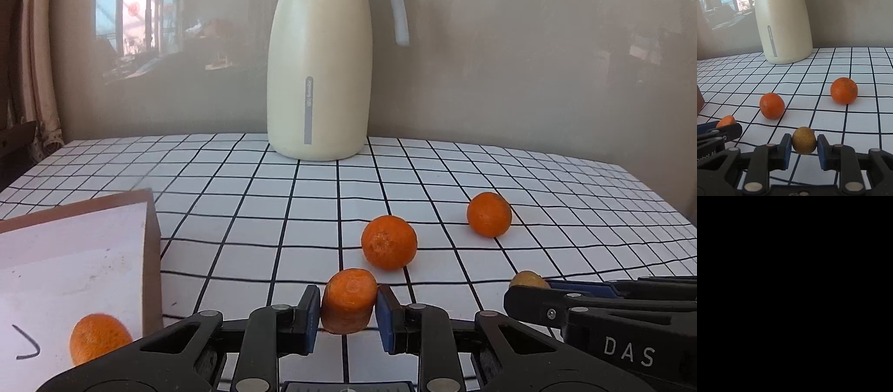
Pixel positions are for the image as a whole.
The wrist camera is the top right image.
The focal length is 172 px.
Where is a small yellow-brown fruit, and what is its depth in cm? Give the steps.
Pixel: (804, 140)
Edges: (799, 127), (809, 154)
Apparent size = √((809 − 799)² + (154 − 127)²) = 29 px
Real size ≈ 2.3 cm
Distance from the camera = focal length × real size ÷ apparent size = 172 × 2.3 ÷ 29 = 13.6 cm
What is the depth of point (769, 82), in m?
0.35
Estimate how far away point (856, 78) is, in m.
0.32
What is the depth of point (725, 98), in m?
0.33
